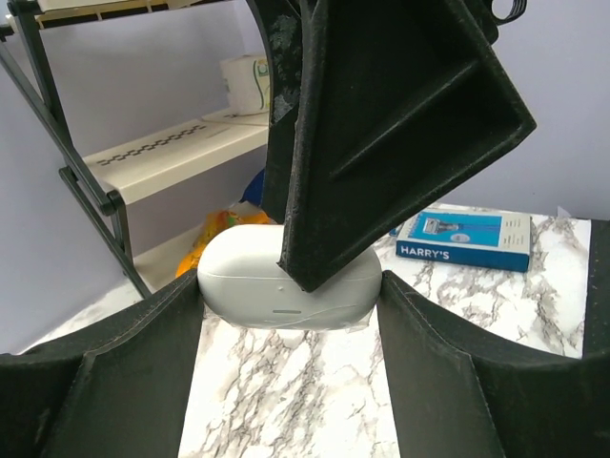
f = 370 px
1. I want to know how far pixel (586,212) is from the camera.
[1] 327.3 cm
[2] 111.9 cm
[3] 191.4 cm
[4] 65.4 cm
[4]
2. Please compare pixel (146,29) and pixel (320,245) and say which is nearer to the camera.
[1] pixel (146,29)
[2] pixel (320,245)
[2]
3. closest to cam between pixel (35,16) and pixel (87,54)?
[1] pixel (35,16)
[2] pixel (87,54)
[1]
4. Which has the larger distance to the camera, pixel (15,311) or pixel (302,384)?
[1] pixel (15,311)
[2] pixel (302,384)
[1]
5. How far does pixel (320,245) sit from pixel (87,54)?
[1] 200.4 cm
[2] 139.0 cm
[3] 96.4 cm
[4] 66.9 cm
[4]
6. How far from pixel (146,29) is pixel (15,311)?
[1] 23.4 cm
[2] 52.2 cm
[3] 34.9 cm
[2]
